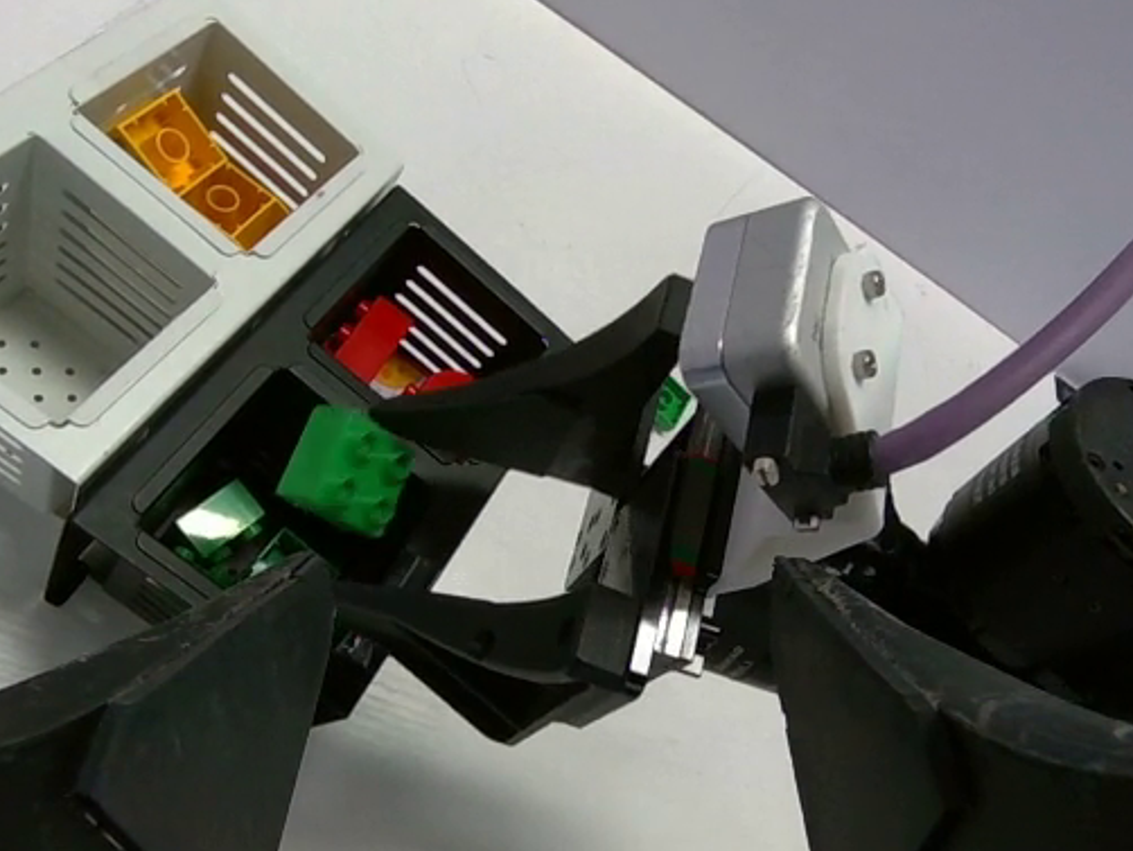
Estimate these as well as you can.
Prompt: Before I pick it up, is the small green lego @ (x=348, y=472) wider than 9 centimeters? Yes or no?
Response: No

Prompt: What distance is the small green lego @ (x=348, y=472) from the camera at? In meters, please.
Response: 0.291 meters

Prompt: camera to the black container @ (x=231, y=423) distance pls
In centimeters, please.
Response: 31.3 centimeters

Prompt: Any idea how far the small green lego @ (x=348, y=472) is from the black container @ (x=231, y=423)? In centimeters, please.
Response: 5.6 centimeters

